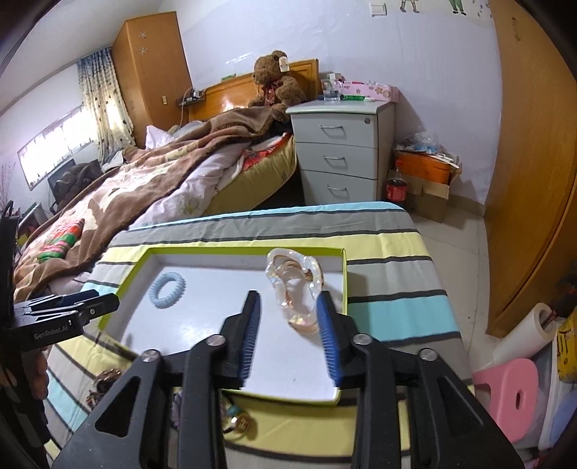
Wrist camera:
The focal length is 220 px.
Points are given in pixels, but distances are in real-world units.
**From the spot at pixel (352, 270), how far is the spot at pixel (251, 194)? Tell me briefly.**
Estimated: 721 millimeters.

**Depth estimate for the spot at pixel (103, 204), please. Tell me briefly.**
Roughly 773 millimeters.

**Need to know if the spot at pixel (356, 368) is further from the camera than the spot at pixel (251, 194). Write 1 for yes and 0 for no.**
0

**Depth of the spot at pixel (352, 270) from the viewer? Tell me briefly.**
Roughly 240 millimeters.

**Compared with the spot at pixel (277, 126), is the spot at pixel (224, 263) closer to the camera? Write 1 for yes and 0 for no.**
1

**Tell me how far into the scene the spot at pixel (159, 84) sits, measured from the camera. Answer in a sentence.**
I'd estimate 1453 millimeters.

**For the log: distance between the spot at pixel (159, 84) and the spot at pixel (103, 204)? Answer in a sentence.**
I'd say 1523 millimeters.

